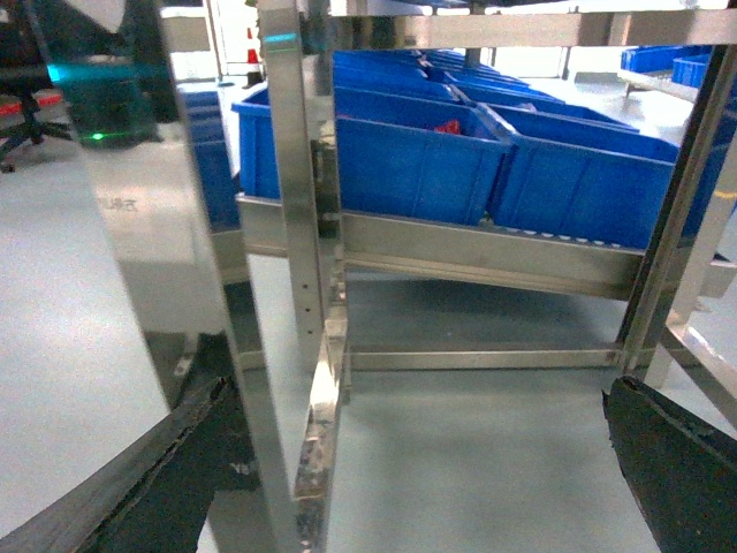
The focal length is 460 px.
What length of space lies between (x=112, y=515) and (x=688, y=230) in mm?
857

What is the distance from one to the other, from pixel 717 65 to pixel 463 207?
1.388 ft

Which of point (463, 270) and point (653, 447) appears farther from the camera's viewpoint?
point (463, 270)

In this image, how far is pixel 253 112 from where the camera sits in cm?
74.9

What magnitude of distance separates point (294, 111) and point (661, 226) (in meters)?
0.64

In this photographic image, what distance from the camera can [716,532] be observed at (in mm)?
71

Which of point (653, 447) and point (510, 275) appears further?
point (510, 275)

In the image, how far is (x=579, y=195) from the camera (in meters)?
0.86

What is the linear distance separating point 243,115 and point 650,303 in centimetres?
78.5

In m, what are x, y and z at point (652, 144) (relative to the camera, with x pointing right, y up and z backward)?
(0.673, 0.346, -1.119)

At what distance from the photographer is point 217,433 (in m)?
0.09

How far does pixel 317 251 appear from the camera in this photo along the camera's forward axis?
78.0cm

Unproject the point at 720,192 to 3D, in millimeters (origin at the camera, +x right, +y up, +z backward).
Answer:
(505, 137, -673)

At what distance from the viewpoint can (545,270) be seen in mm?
879

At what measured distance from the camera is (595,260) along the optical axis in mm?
867

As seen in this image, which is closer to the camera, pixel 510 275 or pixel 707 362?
pixel 707 362

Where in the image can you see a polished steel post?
(174,255)

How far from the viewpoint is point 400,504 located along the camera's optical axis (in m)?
0.70
